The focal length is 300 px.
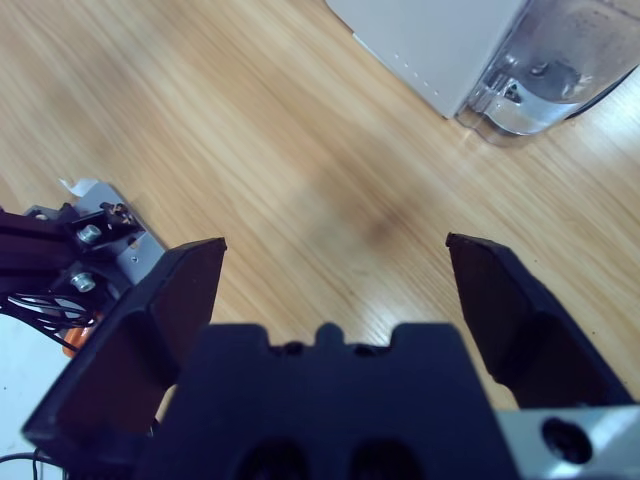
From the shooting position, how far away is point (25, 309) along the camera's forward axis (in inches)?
8.87

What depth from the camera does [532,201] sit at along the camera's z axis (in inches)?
10.19

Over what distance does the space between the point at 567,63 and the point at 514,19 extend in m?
0.040

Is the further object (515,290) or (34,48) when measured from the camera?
(34,48)

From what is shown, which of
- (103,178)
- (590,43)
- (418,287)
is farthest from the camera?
(103,178)

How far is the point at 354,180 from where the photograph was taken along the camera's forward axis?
10.69 inches

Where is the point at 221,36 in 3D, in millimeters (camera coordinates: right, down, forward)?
(-106, -216, 292)

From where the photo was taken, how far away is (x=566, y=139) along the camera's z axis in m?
0.260

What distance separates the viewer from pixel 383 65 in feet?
0.910

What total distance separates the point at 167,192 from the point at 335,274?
0.178 meters

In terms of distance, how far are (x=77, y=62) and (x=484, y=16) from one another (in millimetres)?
385

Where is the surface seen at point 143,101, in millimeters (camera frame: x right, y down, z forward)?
(-183, -152, 293)

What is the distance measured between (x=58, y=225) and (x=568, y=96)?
38.8cm

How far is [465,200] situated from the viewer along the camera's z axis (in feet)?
0.864

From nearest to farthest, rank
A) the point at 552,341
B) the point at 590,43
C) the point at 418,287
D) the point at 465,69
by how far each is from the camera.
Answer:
the point at 552,341, the point at 590,43, the point at 465,69, the point at 418,287

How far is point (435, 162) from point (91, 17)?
0.394 m

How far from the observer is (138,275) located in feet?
0.892

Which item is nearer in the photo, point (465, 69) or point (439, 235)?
point (465, 69)

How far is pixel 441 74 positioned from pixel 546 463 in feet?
0.862

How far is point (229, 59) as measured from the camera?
28.9 centimetres

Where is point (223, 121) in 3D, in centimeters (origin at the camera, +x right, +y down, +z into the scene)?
(-10.0, -12.7, 28.5)

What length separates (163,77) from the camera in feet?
0.963

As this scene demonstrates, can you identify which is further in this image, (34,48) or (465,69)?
(34,48)
